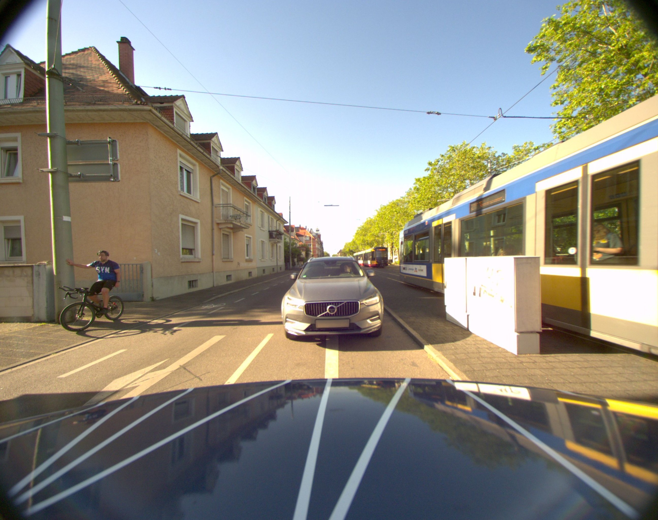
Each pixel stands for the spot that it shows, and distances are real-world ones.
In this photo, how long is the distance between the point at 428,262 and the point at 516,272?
5.62 m

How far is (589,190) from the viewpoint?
3.20 metres

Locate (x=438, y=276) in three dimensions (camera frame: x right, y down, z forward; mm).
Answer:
(3631, 480, 7727)

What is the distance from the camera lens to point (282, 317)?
4087 millimetres

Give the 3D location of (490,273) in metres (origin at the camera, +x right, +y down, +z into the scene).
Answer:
(2.55, 0.17, 3.68)

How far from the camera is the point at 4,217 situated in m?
9.22

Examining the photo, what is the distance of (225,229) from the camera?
15245 millimetres

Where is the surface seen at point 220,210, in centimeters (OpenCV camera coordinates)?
(-703, -333, 1483)

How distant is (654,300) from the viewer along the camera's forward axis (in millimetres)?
2529

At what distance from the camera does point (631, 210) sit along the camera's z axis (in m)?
2.79

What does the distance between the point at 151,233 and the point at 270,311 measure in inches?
239

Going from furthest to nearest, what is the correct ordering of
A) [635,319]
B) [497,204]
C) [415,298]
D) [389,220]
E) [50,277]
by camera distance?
[389,220] > [415,298] > [50,277] > [497,204] > [635,319]

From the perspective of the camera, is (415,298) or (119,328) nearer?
(119,328)

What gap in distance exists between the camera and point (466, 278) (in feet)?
14.4

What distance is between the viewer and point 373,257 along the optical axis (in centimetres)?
3797

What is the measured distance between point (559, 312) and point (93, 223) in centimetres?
1436

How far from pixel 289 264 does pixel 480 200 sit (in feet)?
114

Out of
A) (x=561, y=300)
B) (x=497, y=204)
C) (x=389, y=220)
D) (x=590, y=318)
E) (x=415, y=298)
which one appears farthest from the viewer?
(x=389, y=220)

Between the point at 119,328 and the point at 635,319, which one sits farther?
the point at 119,328

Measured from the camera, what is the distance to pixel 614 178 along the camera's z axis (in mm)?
2937

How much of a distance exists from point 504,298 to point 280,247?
31256 millimetres

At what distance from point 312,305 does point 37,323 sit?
7288mm

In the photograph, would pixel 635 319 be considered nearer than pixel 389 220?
Yes
